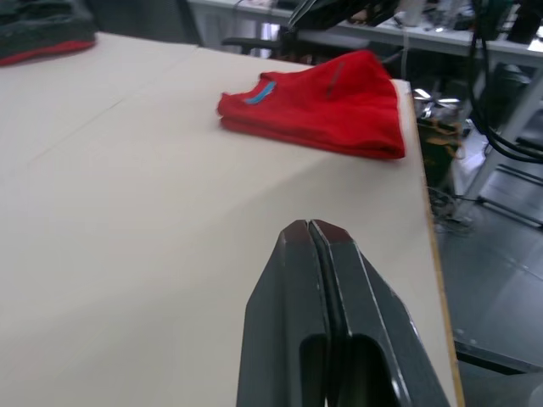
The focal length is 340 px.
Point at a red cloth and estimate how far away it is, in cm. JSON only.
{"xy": [336, 106], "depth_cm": 44.2}
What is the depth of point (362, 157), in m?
0.368
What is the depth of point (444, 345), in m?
0.205
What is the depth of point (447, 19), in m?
1.009
